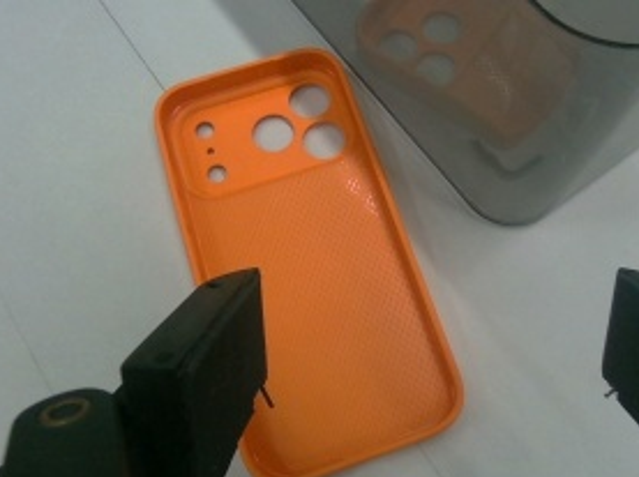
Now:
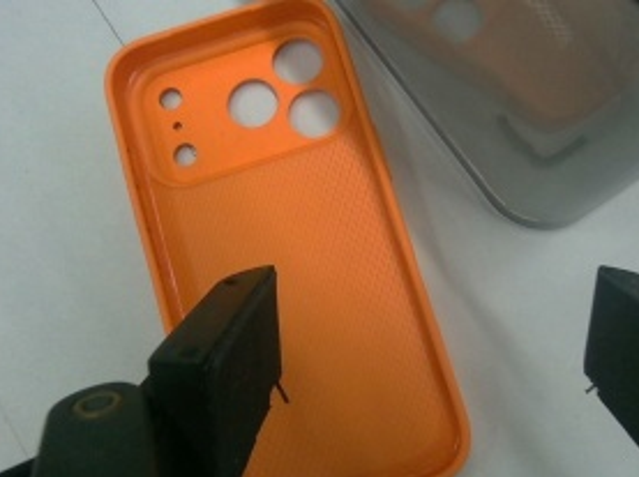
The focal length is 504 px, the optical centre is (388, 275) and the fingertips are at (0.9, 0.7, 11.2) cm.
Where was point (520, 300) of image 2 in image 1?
[499, 285]
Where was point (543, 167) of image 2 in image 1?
[510, 179]
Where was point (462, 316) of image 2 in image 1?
[452, 300]
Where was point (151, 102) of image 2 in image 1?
[188, 132]
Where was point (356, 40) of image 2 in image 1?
[357, 84]
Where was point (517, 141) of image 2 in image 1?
[489, 160]
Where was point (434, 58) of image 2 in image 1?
[422, 93]
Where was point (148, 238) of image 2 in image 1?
[188, 238]
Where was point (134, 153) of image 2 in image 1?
[176, 171]
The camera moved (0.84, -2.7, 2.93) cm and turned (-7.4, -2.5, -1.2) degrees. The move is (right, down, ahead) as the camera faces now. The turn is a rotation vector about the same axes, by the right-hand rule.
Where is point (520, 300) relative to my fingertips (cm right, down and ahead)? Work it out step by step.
Same point in image 1: (499, 285)
Lens distortion: small
Corrected for the turn = (499, 285) rotated by (7.4, 2.5, 1.2) degrees = (523, 222)
Shift in y = 222 - 300 = -78 px
Pixels from centre = 222 - 275 = -53 px
Depth = (focal length * move down - pixels from centre * move ahead) / shift = (504 * (-2.7) - (-53) * 2.93) / (-78) = (-1360.8 - (-155.29)) / (-78) = -1205.51 / (-78) = 15.5 cm
Right of the camera = (x - centre x) * depth / focal length = (520 - 388) * 15.5 / 504 = 4.1 cm
Down from the camera = (y - centre y) * depth / focal length = (300 - 275) * 15.5 / 504 = 0.8 cm
From the fingertips = (right, down, depth) - fingertips = (4.1, 0.8, 15.5) - (0.9, 0.7, 11.2) = (3.2, 0.1, 4.3) cm
Between the fingers? no
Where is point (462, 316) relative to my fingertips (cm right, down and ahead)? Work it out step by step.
Same point in image 1: (452, 300)
Lens distortion: small
Corrected for the turn = (452, 300) rotated by (7.4, 2.5, 1.2) degrees = (475, 236)
Shift in y = 236 - 316 = -80 px
Pixels from centre = 236 - 275 = -39 px
Depth = (focal length * move down - pixels from centre * move ahead) / shift = (504 * (-2.7) - (-39) * 2.93) / (-80) = (-1360.8 - (-114.27)) / (-80) = -1246.53 / (-80) = 15.6 cm
Right of the camera = (x - centre x) * depth / focal length = (462 - 388) * 15.6 / 504 = 2.3 cm
Down from the camera = (y - centre y) * depth / focal length = (316 - 275) * 15.6 / 504 = 1.3 cm
From the fingertips = (right, down, depth) - fingertips = (2.3, 1.3, 15.6) - (0.9, 0.7, 11.2) = (1.4, 0.6, 4.4) cm
Between the fingers? no
